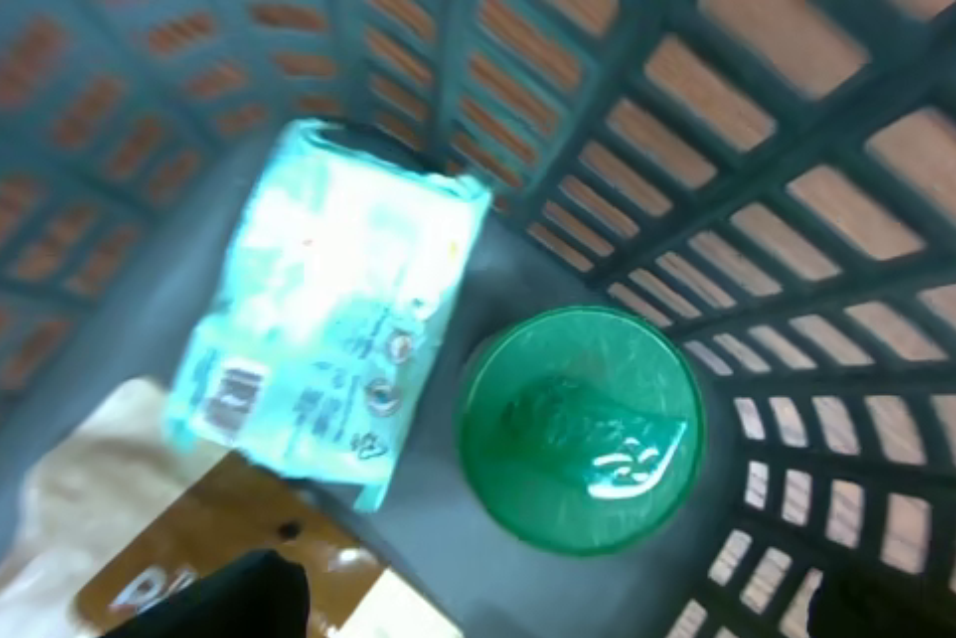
[request] In which lateral direction, left or right, does the barcode at [229, 400] sit relative to the gripper? Return JSON.
[reply] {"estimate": "left"}
[request] In the direction the gripper is pointing, how far off is the barcode at [229, 400] in centimeters? Return JSON.
[reply] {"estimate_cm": 11}
